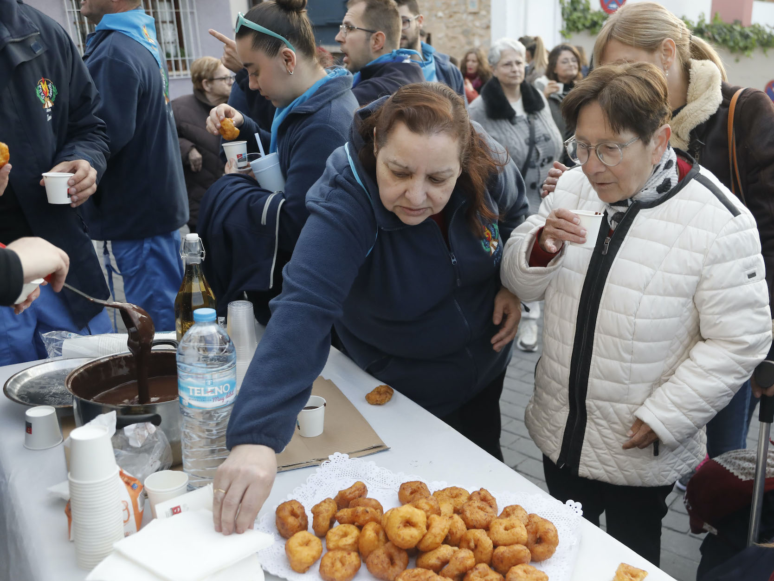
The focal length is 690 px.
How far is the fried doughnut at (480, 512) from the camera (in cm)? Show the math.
Edge pixels: (459, 514), (496, 514)
Actual size ≈ 7.5 cm
Size in the image = 496 − 459 = 37 px
Distance = focal length × actual size / size in the image = 690 × 7.5 / 37 = 139.9 cm
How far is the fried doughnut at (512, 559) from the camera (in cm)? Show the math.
Edge pixels: (491, 559), (531, 559)
Actual size ≈ 7.6 cm
Size in the image = 531 − 491 = 40 px
Distance = focal length × actual size / size in the image = 690 × 7.6 / 40 = 131.1 cm
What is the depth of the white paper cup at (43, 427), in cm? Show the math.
Edge pixels: (43, 405), (43, 449)
Actual size ≈ 11.0 cm
Size in the image = 449 − 405 = 44 px
Distance = focal length × actual size / size in the image = 690 × 11.0 / 44 = 172.5 cm
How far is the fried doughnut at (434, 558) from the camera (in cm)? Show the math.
Edge pixels: (416, 565), (458, 547)
Actual size ≈ 8.7 cm
Size in the image = √((458 − 416)² + (565 − 547)²) = 46 px
Distance = focal length × actual size / size in the image = 690 × 8.7 / 46 = 130.5 cm
